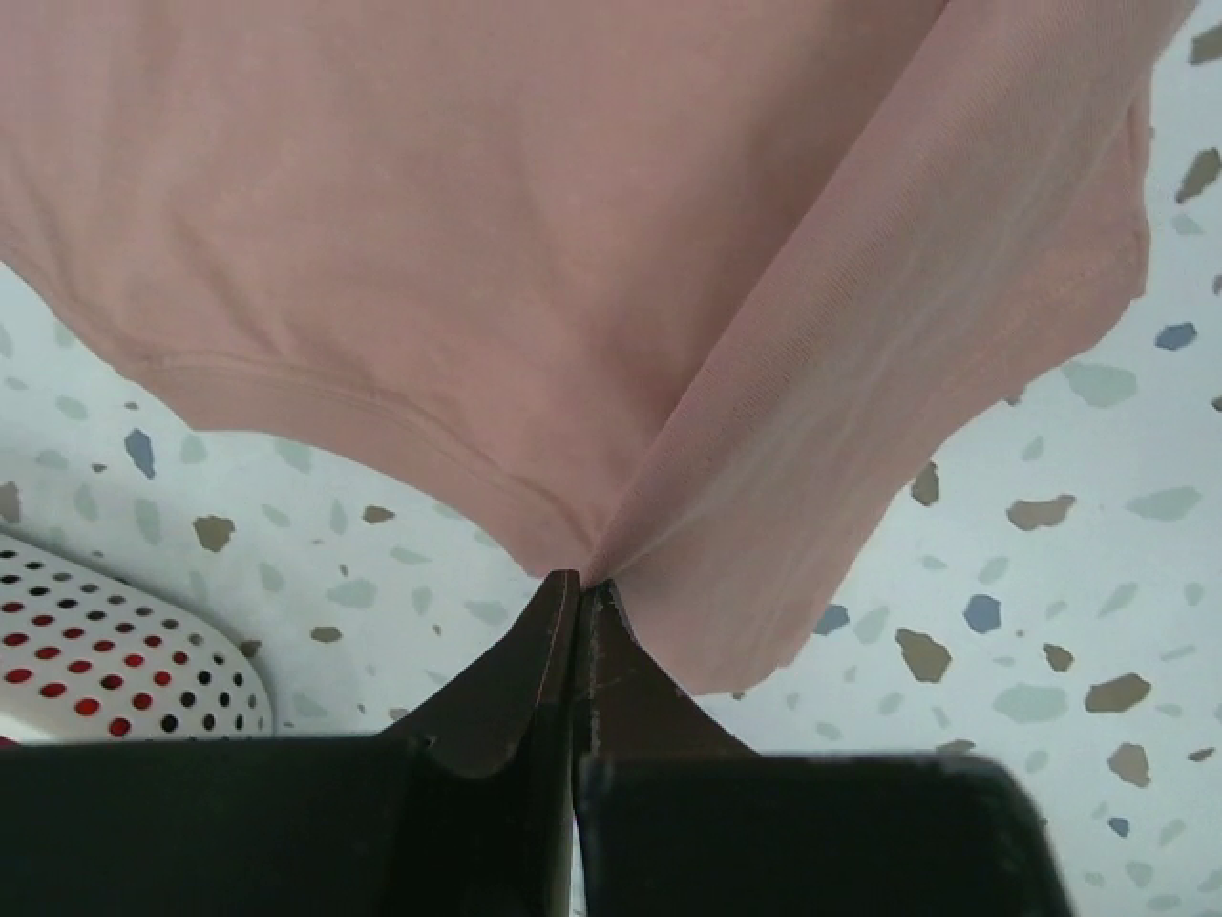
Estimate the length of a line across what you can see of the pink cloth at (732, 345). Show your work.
Real size ≈ 31.8 cm
Edge pixels: (90, 345), (1089, 345)
Apparent size = 1089 - 90 = 999 px
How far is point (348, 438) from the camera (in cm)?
25.5
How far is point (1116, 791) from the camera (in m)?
0.273
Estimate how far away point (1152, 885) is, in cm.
29.0
